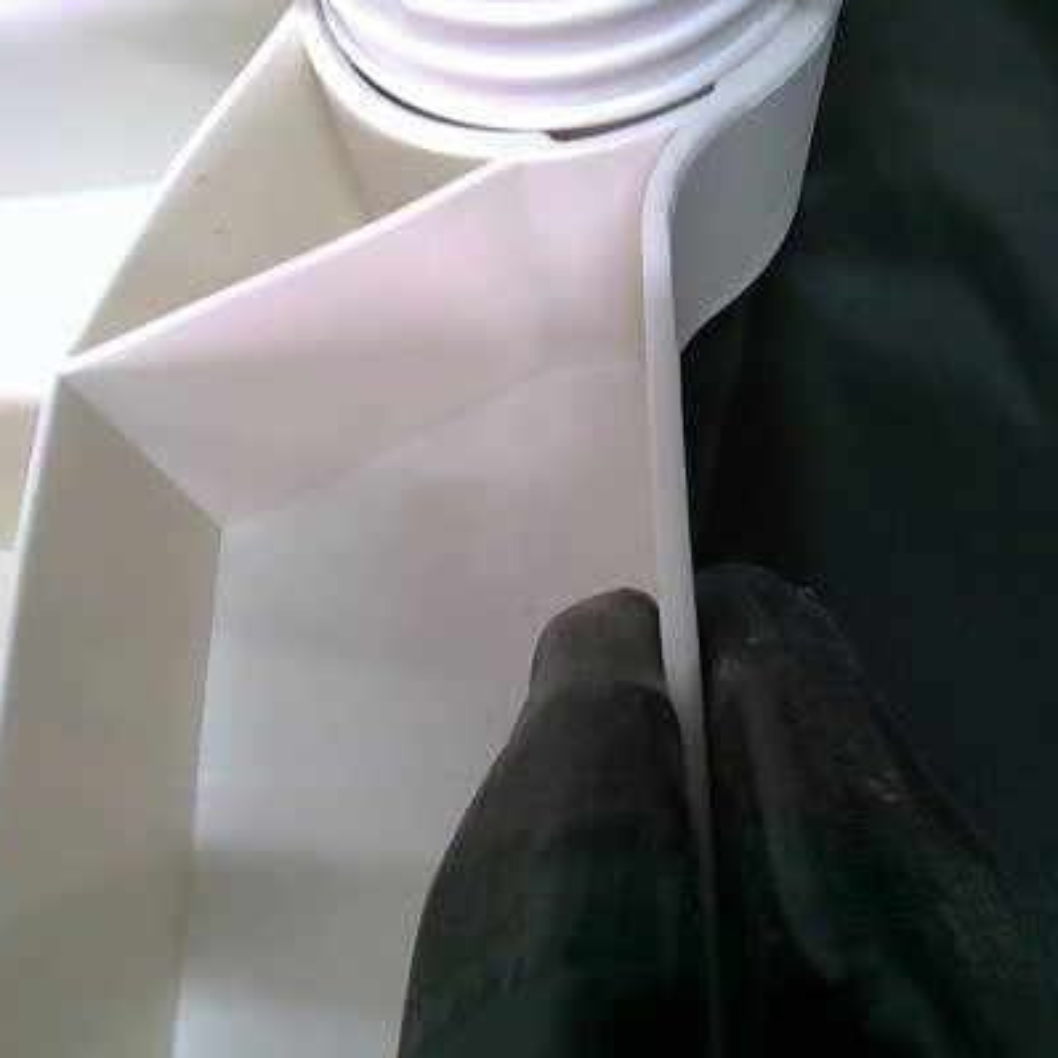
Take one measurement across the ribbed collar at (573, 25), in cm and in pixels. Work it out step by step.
True size ≈ 5.0 cm
Edge pixels: (325, 25), (777, 25)
Size in the image = 777 − 325 = 452 px
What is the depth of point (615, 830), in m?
0.062
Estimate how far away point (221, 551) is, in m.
0.151
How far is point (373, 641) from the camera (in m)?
0.142
